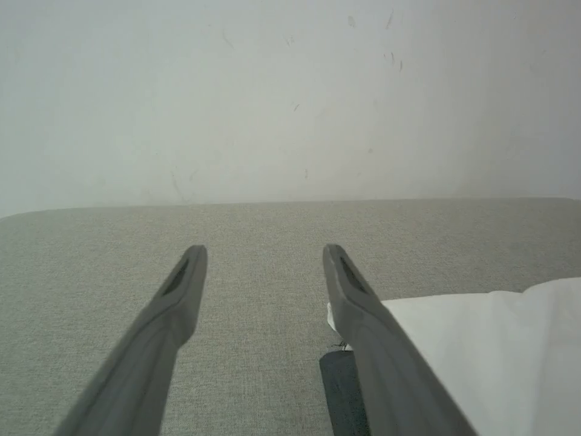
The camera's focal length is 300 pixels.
Out of the spot at (105, 340) and the spot at (203, 190), closest to the camera is the spot at (105, 340).
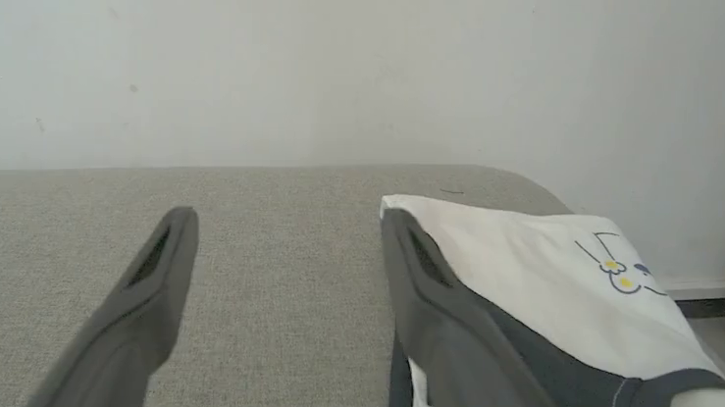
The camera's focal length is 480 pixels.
Out of the spot at (15, 381) and the spot at (696, 265), closest to the camera is the spot at (15, 381).
